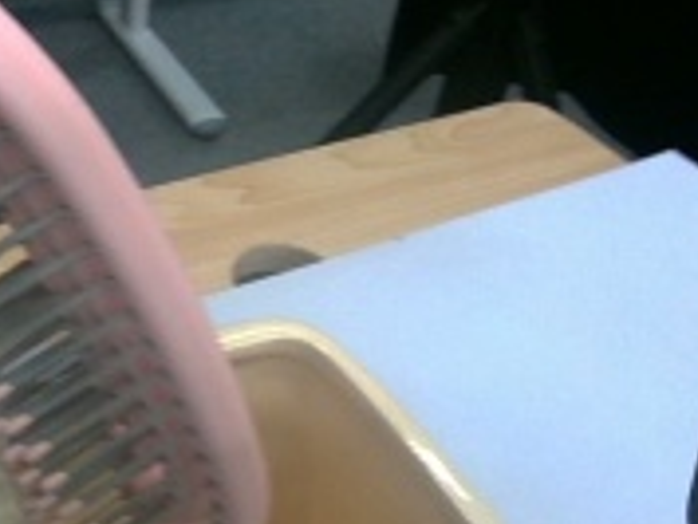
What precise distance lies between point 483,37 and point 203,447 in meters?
1.43

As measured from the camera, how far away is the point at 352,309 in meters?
0.36

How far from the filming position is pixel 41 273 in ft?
0.29

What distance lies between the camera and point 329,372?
185 millimetres

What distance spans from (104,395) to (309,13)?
1.97 meters

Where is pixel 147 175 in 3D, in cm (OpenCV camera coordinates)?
(-33.9, -14.6, 142.2)

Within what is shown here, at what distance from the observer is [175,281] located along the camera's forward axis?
0.09 m

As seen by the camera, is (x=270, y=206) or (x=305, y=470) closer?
(x=305, y=470)

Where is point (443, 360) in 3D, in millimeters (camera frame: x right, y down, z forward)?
(36, 40, 352)

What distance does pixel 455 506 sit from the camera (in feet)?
0.53

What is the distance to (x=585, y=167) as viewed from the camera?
20.84 inches

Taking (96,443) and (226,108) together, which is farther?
(226,108)

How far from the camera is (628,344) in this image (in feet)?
1.26

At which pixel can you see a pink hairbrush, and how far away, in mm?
(9, 230), 88 mm

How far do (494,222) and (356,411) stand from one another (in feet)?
0.86

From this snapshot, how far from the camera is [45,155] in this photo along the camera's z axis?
77 millimetres

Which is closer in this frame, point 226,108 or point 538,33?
point 538,33

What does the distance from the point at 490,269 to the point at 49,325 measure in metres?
0.33
